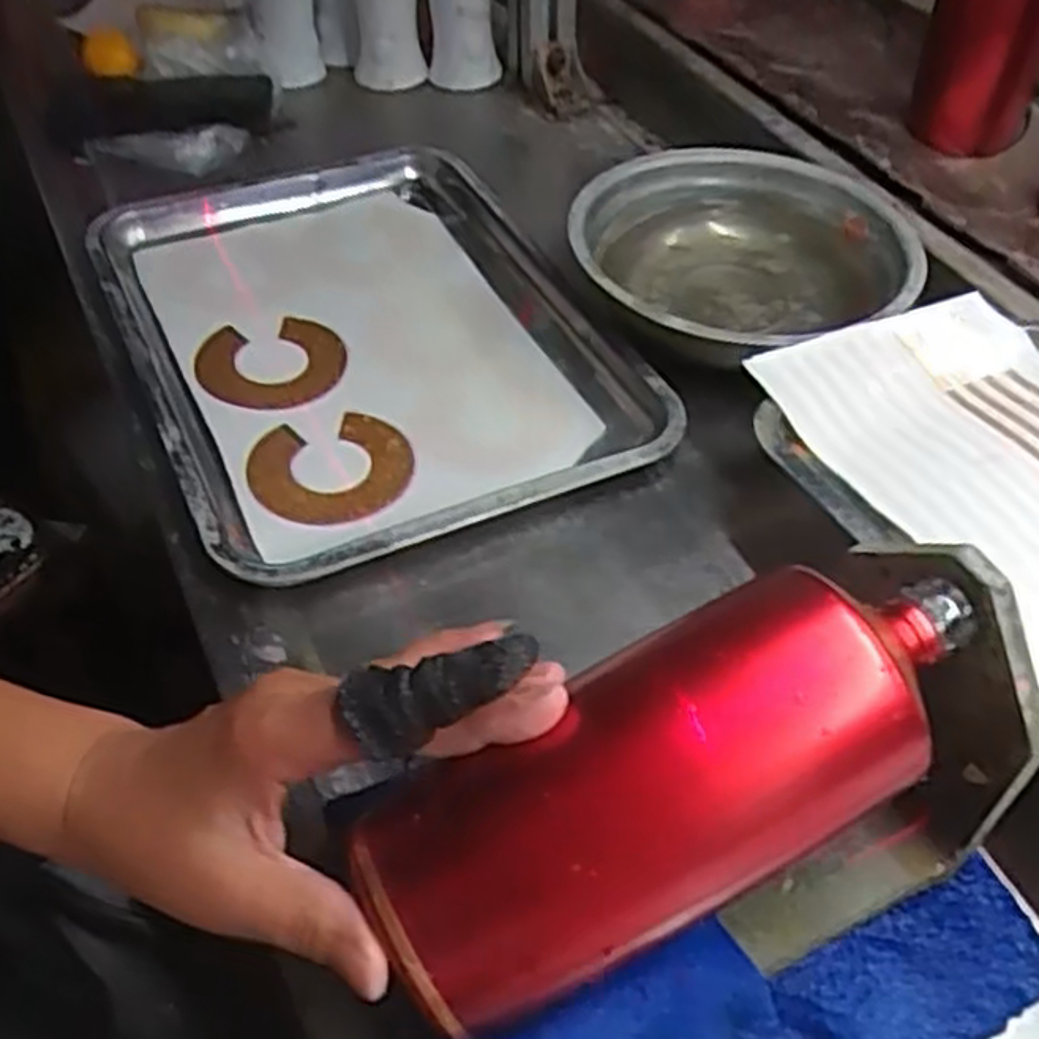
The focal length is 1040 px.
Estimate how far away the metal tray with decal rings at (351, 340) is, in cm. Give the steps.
Opposite edges: (195, 533), (660, 374)
Actual size ≈ 29.3 cm
Apparent size = sqrt((660 - 195)^2 + (533 - 374)^2) = 491 px
Distance = focal length * actual size / apparent size = 1040 * 29.3 / 491 = 62.1 cm
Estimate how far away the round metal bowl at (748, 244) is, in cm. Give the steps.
Opposite edges: (572, 253), (926, 253)
Actual size ≈ 21.3 cm
Apparent size = 926 - 572 = 354 px
Distance = focal length * actual size / apparent size = 1040 * 21.3 / 354 = 62.6 cm
